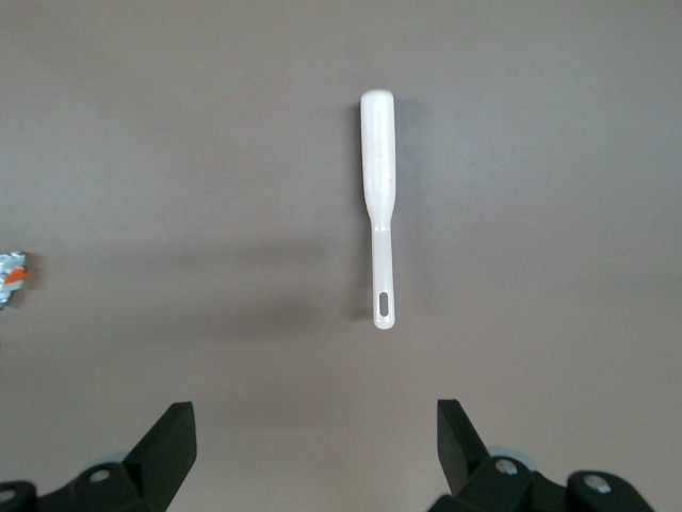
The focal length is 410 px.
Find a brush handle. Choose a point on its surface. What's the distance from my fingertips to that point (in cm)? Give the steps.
Where the fingertips would meet: pixel (316, 407), depth ≈ 16.4 cm
Brush handle: pixel (377, 117), depth ≈ 47.7 cm
Ahead = object depth - fingertip depth = 47.7 - 16.4 = 31.3 cm
Right of the fingertips ≈ 5.0 cm
Down from the fingertips ≈ -22.1 cm
Distance = √(ahead² + right² + down²) = √(31.3² + 5.0² + (-22.1)²) = 38.6 cm
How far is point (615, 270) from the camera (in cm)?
53.7
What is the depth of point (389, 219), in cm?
50.7
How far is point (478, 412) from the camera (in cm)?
57.2
